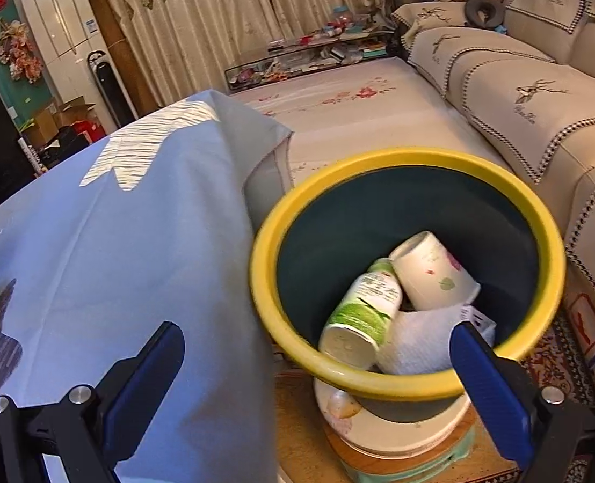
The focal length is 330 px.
please estimate depth for the flower-patterned cover at <346, 99>
(A) 63.4 inches
(B) 36.5 inches
=> (A) 63.4 inches
From where the camera stands, is the crumpled white paper towel at <419, 340> or pixel <291, 349> closer?
(A) pixel <291, 349>
(B) the crumpled white paper towel at <419, 340>
=> (A) pixel <291, 349>
What's the depth of the green-and-white bottle at <362, 313> in this frame?
(A) 15.8 inches
(B) 7.2 inches
(C) 10.6 inches
=> (C) 10.6 inches
